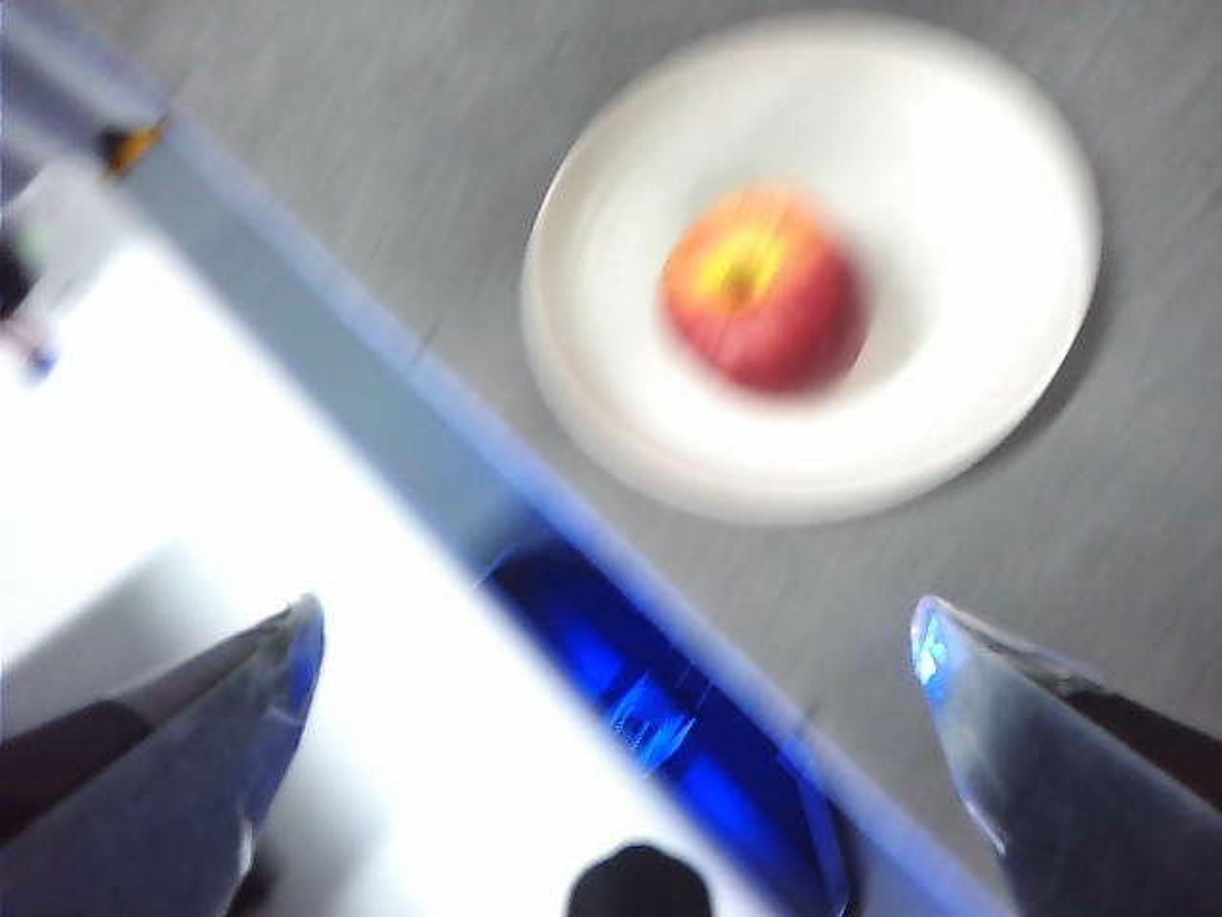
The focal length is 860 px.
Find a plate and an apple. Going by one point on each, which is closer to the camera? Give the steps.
Plate: at (948, 172), depth ~ 32.5 cm
Apple: at (757, 277), depth ~ 26.8 cm
Comparison: 26.8 < 32.5
Closer: apple
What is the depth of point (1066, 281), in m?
0.291
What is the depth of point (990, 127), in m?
0.314
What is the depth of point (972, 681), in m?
0.115
